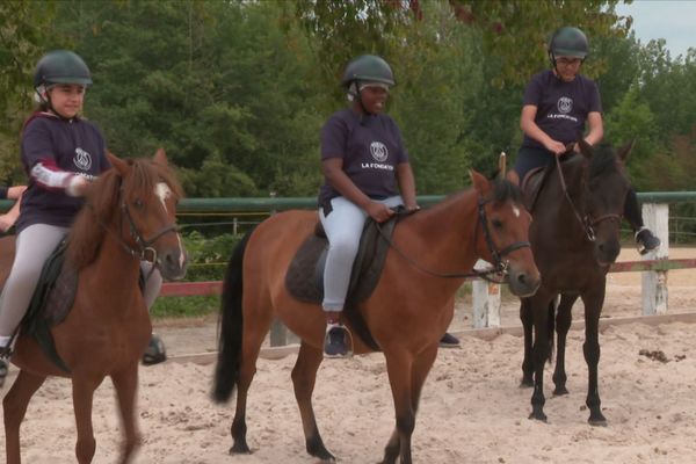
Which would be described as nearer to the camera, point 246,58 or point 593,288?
point 593,288

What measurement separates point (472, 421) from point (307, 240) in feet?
7.78

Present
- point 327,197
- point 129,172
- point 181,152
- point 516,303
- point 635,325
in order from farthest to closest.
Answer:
point 181,152, point 516,303, point 635,325, point 327,197, point 129,172

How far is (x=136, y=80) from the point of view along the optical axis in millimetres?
65250

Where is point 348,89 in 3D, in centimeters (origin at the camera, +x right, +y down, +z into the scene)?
(0, -86, 1196)

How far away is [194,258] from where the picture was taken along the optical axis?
994 inches

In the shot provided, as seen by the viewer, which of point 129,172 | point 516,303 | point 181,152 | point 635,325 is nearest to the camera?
point 129,172

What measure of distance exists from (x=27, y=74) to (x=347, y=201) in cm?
850

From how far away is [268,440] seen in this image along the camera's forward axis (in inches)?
509

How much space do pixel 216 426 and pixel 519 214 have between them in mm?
3855

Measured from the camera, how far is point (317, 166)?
2574 inches

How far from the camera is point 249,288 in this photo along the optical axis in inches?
515

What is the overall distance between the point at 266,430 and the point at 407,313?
2.76 m

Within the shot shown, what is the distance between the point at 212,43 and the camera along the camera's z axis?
65.1 meters

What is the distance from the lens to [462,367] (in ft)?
56.6

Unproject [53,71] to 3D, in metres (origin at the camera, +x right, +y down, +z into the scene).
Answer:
(-1.46, -0.80, 9.80)

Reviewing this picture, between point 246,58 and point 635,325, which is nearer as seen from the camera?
point 635,325

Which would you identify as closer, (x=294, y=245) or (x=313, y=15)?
(x=294, y=245)

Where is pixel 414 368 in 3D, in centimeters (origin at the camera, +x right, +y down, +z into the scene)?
(38, 79, 1136)

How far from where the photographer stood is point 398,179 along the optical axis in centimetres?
1231

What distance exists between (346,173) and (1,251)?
2.20m

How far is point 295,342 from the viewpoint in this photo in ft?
60.8

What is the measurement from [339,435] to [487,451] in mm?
1275
